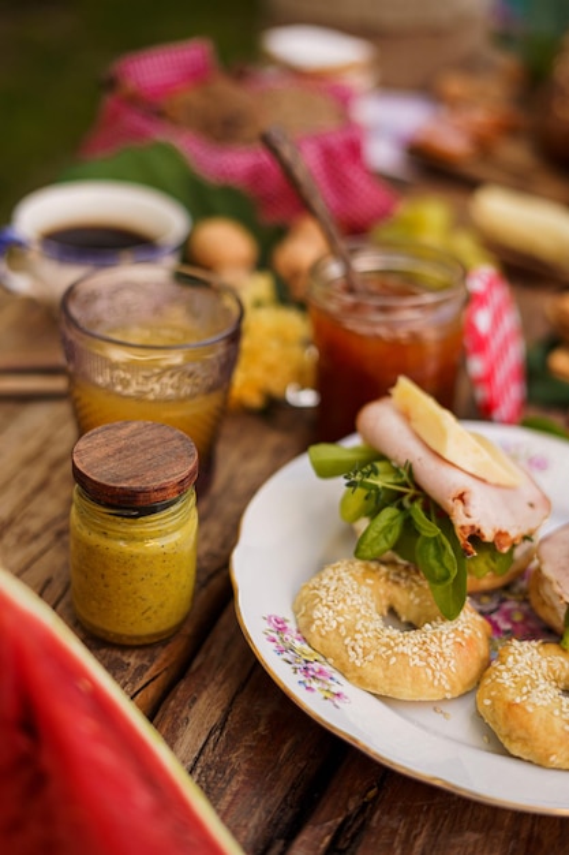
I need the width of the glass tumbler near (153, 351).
95 millimetres
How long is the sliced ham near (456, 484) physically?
92 millimetres
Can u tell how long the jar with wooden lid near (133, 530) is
92 millimetres
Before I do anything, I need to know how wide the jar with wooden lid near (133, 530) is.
52 millimetres
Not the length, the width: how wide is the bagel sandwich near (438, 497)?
98 millimetres
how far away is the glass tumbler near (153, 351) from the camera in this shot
740 millimetres
